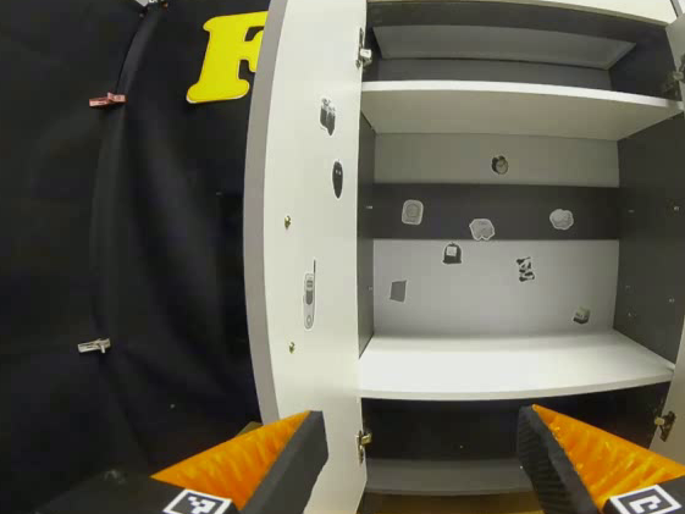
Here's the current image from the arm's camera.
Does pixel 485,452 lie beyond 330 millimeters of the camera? Yes.
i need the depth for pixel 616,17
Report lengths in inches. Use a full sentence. The distance from the camera to pixel 616,17 is 14.4 inches.
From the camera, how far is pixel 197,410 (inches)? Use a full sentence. In this image, the depth of pixel 197,410 is roughly 39.3 inches.
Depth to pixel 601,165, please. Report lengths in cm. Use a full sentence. Pixel 601,165 lies at roughly 65.5 centimeters from the camera.
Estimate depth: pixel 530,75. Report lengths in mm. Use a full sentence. The distance between the lens and pixel 530,75 is 655 millimeters.
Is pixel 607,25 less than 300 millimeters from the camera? No.
